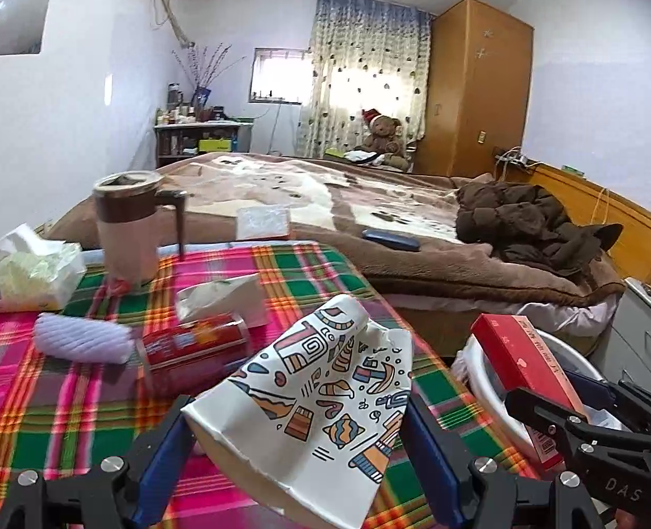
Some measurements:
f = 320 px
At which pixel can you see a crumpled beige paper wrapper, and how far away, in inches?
(224, 294), 10.8 inches

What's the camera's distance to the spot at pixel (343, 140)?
Approx. 102.3 inches

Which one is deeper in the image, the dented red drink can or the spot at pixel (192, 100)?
The spot at pixel (192, 100)

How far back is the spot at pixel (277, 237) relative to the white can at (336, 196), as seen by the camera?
No white can visible

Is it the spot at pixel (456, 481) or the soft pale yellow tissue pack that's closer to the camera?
The spot at pixel (456, 481)

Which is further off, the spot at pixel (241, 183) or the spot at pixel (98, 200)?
The spot at pixel (241, 183)

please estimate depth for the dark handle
Approx. 14.1 inches

